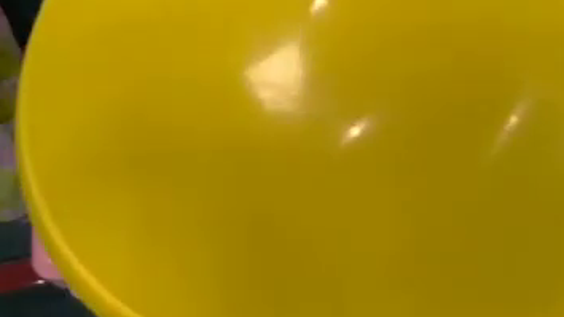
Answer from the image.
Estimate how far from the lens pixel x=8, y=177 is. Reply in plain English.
Estimated at 59.1 centimeters.
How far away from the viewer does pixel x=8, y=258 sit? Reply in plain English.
Somewhere near 63.0 centimeters.
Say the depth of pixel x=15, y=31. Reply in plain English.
About 60.0 centimeters.
